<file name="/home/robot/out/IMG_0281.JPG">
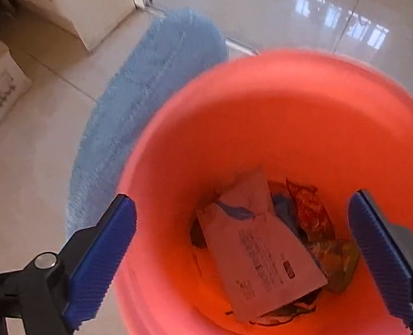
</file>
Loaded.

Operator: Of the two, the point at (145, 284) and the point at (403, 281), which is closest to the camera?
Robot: the point at (403, 281)
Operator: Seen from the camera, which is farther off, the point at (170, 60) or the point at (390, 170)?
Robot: the point at (170, 60)
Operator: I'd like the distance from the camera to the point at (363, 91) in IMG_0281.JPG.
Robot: about 17.8 centimetres
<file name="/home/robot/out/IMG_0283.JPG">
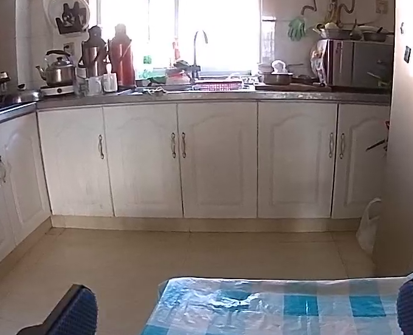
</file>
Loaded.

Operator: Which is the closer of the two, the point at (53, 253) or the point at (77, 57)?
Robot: the point at (53, 253)
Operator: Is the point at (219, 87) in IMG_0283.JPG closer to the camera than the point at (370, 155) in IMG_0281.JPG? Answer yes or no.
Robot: no
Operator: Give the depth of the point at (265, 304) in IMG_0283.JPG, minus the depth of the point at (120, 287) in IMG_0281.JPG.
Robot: 42.5 centimetres
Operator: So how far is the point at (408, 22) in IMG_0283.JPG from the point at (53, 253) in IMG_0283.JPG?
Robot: about 199.4 centimetres
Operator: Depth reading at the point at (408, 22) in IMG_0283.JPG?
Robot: about 115.4 centimetres
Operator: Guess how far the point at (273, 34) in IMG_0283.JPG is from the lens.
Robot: about 218.1 centimetres
